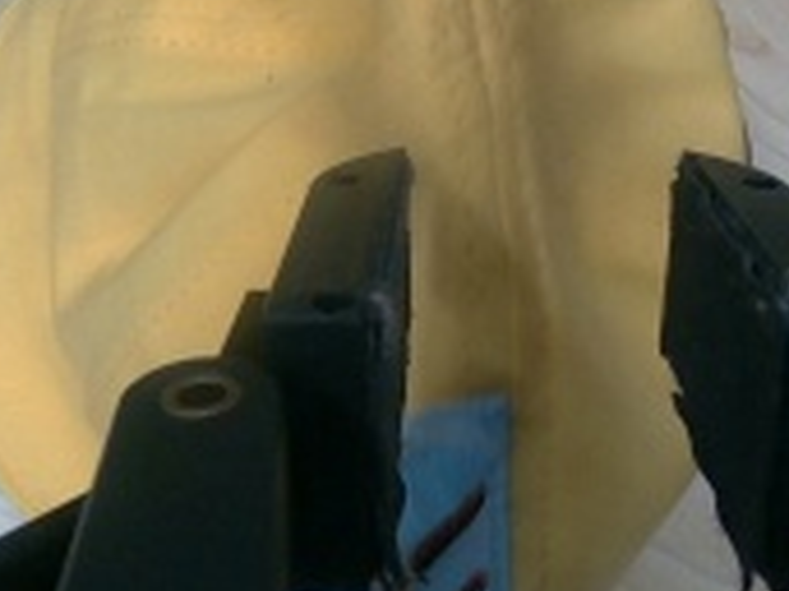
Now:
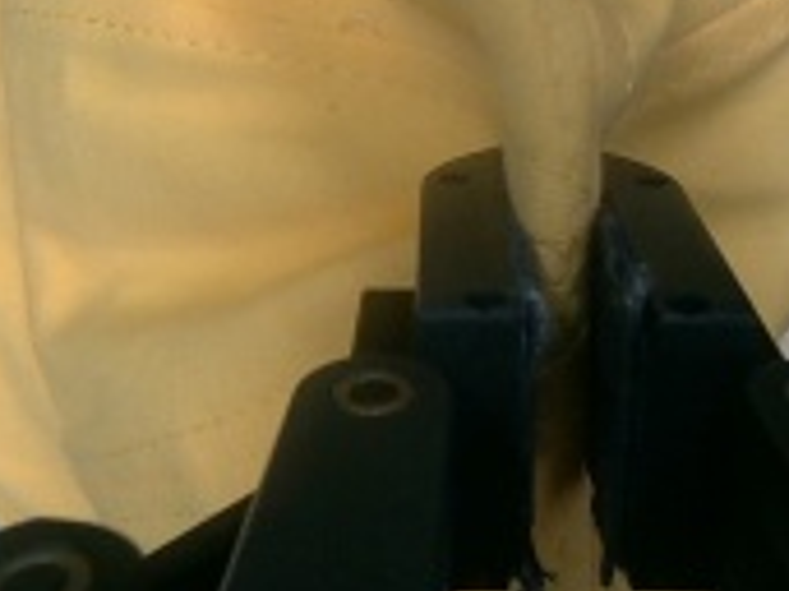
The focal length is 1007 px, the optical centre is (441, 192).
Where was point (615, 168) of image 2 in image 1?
moved
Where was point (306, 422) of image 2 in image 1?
on the gripper
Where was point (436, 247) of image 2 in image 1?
on the gripper
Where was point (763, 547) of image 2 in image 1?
on the gripper
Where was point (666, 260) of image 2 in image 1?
on the gripper
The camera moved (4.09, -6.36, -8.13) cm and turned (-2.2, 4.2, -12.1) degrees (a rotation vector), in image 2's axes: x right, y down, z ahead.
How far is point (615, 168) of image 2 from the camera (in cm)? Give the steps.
In image 1: it moved, so can't triangulate
Depth by eye ≈ 10.9 cm
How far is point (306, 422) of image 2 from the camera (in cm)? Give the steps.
In image 1: it moves with the camera, so can't triangulate
Depth by eye ≈ 6.9 cm
